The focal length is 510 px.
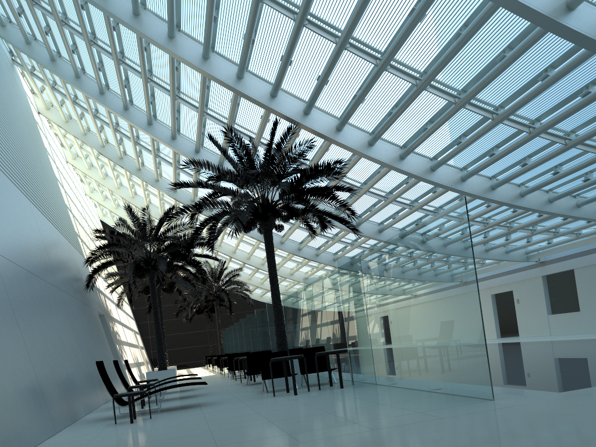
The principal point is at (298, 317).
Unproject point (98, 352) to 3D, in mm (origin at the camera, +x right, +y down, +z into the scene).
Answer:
(-6374, 1099, 16177)

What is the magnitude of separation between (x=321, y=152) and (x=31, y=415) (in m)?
10.8

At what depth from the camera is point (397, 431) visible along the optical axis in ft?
17.1

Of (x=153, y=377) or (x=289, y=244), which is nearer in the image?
(x=153, y=377)

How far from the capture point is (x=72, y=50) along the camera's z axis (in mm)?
16606

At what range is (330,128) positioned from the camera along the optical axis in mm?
13498

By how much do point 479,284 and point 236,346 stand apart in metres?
13.8

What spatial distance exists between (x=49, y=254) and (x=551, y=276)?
842 inches

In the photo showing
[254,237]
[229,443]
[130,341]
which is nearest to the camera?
[229,443]

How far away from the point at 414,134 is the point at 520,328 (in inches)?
549

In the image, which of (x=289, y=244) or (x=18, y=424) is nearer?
(x=18, y=424)

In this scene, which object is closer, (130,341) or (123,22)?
(123,22)

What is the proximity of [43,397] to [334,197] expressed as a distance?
8615 millimetres

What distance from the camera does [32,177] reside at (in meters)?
15.3

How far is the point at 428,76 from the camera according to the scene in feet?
34.2

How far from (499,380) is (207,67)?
1025 cm

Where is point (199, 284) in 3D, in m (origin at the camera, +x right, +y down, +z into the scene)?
(-5.98, -2.00, 30.75)

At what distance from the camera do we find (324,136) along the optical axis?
44.3 ft

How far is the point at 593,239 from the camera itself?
59.8 ft

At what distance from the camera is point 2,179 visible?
1122 cm

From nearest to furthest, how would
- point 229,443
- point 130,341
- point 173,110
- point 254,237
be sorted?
point 229,443, point 173,110, point 254,237, point 130,341

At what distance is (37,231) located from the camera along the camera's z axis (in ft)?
43.2

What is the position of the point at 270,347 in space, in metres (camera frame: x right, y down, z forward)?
(-1.16, 1.23, 21.31)
